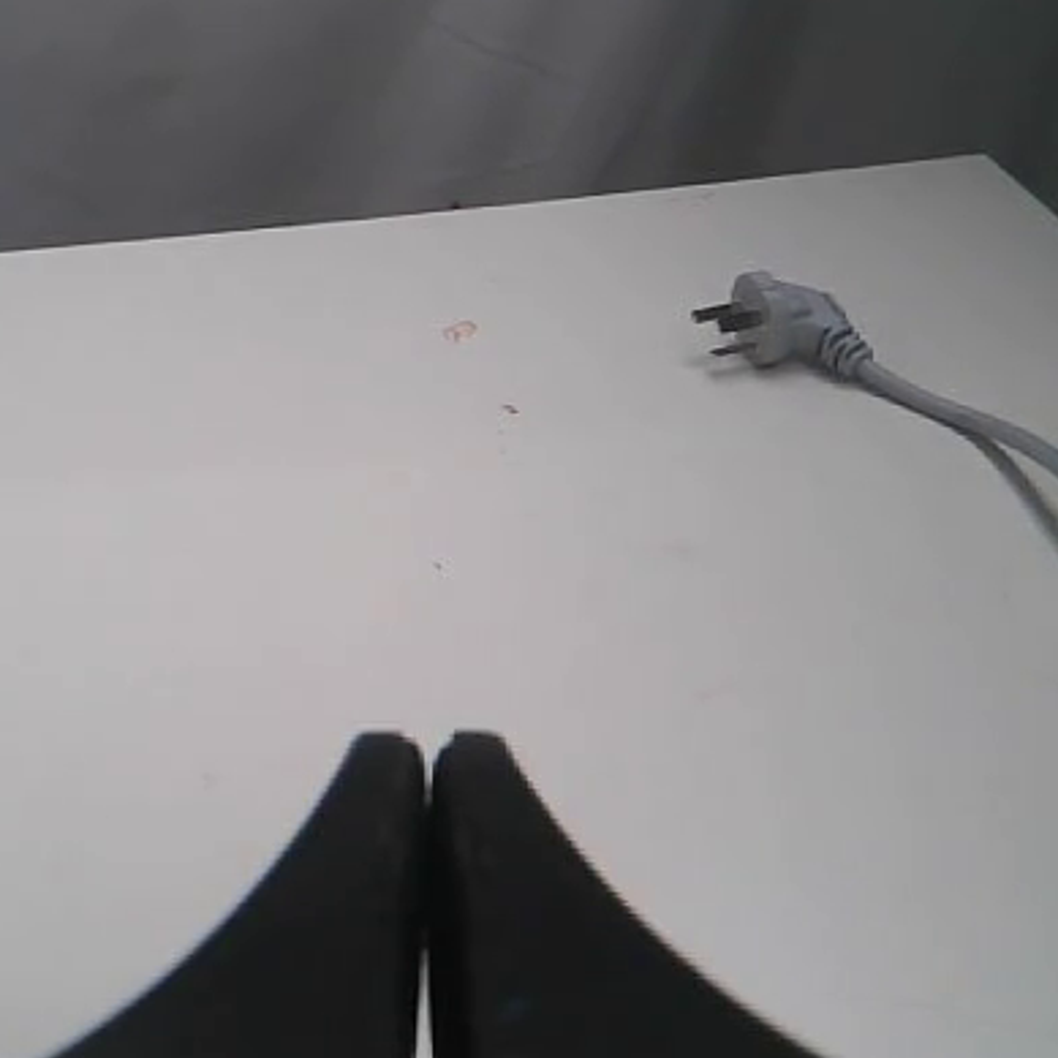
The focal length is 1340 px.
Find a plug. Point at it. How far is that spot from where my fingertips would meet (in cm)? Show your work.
Where the fingertips would meet: at (425, 900), depth ≈ 12.0 cm
Plug: at (781, 322), depth ≈ 50.5 cm
Forward = object depth - fingertip depth = 50.5 - 12.0 = 38.5 cm
Right of the fingertips ≈ 13.9 cm
Down from the fingertips ≈ -10.9 cm
Total distance = √(forward² + right² + down²) = √(38.5² + 13.9² + (-10.9)²) = 42.4 cm
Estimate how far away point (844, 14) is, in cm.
90.2
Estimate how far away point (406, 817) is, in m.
0.098
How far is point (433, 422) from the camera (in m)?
0.503
